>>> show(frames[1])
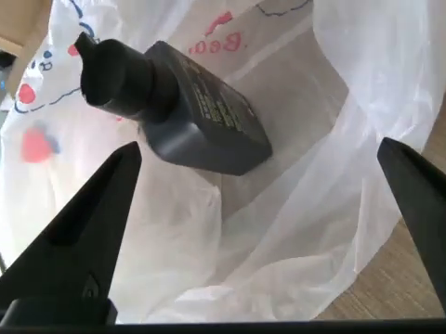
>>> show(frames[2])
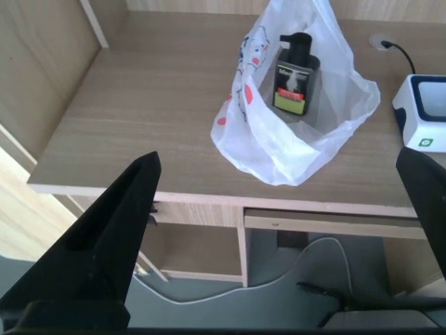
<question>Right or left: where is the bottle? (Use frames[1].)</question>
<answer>left</answer>
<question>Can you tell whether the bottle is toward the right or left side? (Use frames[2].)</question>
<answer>right</answer>
